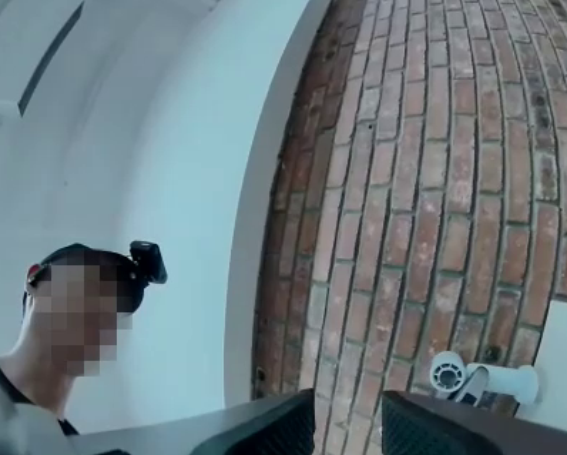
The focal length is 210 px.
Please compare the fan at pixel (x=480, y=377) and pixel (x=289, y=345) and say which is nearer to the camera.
the fan at pixel (x=480, y=377)
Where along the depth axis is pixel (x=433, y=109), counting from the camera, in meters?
0.405 m
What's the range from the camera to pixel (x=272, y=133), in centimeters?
60.3 cm
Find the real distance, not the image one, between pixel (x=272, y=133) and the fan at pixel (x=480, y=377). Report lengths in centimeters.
70.2 cm
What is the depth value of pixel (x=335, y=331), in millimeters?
445 mm
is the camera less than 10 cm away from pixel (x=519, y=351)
nope
